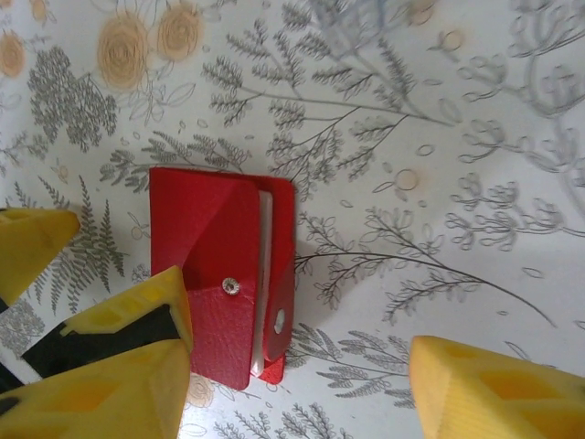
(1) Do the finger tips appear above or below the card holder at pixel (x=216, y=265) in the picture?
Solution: Below.
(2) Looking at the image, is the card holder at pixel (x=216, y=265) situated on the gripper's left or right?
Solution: Left.
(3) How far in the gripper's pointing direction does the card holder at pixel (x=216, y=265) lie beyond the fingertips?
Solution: 8.0 centimetres.
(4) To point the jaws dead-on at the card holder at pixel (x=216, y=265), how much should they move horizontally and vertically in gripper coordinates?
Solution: 3.9 centimetres left, 2.3 centimetres down.
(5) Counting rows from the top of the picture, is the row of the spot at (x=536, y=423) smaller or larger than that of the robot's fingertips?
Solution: Larger.
